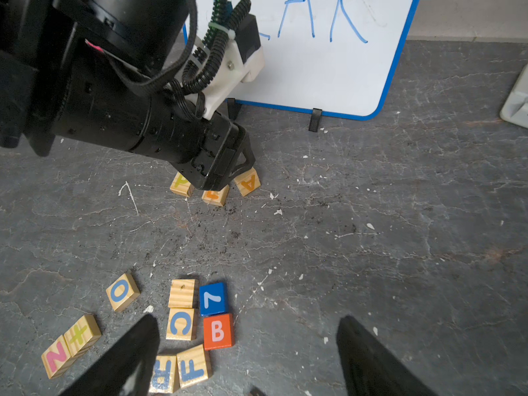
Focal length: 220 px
1. teleop check: sideways distance from claw to the wooden block located at (x=195, y=366) in centimetres?
5.8 cm left
2. Tell me the distance between the camera and the wooden block located at (x=195, y=366). I need it in centimetres.
22.7 cm
